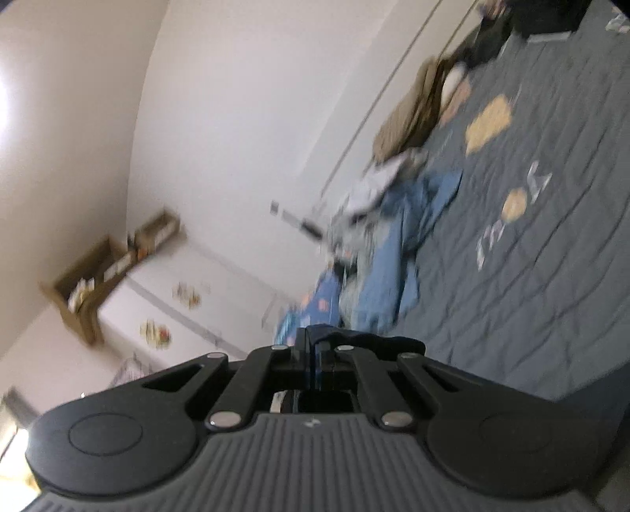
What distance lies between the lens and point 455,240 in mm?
542

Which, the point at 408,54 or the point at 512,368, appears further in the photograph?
the point at 408,54

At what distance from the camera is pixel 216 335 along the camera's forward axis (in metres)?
2.18

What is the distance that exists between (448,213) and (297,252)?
6.000 feet

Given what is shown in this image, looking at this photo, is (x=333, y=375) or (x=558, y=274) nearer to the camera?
(x=333, y=375)

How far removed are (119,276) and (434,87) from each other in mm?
2486

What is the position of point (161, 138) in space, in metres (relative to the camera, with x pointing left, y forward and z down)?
(1.249, 2.051, -1.053)

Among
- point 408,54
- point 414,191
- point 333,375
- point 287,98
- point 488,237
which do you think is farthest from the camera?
point 287,98

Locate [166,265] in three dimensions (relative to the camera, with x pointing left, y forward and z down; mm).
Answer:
(1284, 2374, 4)

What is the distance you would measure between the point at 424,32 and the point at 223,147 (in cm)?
157.9

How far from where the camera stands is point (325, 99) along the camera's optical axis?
1600 mm

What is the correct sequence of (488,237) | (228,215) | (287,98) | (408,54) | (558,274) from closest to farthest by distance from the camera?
(558,274) < (488,237) < (408,54) < (287,98) < (228,215)

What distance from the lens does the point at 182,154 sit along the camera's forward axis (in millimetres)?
2103

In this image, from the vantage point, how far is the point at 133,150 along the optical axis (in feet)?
7.15

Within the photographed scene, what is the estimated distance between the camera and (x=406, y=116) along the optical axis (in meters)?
1.18

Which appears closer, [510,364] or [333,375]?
[333,375]

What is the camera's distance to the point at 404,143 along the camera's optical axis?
1.23 m

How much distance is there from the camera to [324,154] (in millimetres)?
1790

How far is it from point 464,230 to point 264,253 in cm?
211.1

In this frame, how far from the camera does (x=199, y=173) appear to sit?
2.18 m

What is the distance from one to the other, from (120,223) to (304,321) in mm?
2569

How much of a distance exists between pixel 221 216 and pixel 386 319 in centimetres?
207.6

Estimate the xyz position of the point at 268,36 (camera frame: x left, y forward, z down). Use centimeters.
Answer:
(27.4, 141.9, -142.7)
